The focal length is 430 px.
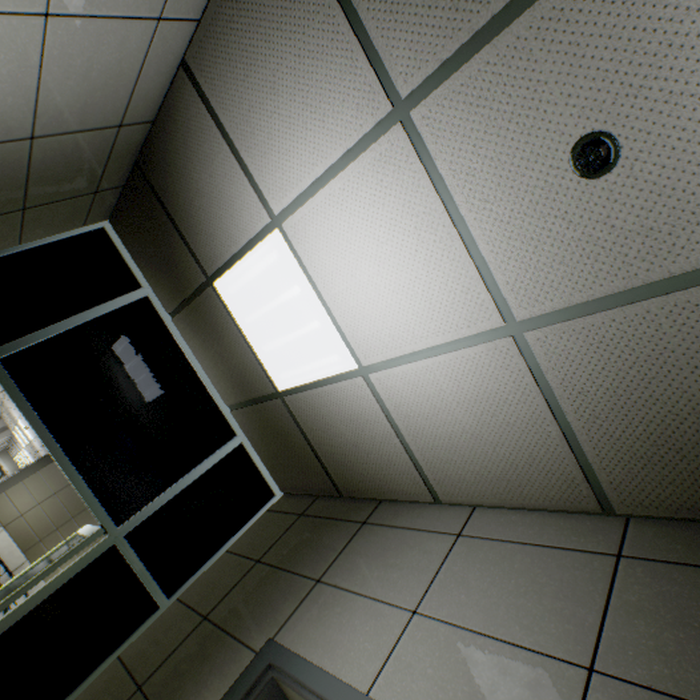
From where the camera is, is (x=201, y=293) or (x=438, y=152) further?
(x=201, y=293)

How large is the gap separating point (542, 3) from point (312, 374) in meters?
2.23

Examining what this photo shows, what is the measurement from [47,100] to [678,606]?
3389 mm

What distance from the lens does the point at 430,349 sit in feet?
7.12

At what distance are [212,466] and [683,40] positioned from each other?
13.0ft

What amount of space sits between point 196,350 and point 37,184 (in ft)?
5.63

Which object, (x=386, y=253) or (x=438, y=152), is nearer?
(x=438, y=152)

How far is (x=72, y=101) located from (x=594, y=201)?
246 centimetres

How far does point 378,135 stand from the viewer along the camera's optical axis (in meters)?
1.77

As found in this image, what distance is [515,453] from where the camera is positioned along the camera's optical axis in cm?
214

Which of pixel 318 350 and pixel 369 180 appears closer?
pixel 369 180

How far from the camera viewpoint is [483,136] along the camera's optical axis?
151cm

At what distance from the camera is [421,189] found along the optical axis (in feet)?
5.77

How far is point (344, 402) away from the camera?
9.32 ft

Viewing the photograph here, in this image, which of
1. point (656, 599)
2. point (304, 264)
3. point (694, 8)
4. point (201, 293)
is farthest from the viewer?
point (201, 293)

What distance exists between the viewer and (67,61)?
1866 mm

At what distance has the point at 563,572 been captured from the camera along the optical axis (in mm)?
1865

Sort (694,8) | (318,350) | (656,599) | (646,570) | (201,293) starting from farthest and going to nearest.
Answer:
(201,293) > (318,350) > (646,570) > (656,599) > (694,8)

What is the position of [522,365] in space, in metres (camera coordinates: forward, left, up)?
(1.88, -0.76, -0.06)

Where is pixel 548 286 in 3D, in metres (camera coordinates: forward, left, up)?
(1.63, -0.77, 0.25)

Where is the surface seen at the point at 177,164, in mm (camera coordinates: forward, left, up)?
(2705, 1115, 1205)

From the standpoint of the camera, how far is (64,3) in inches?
62.8

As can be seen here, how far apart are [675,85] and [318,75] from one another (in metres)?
1.30
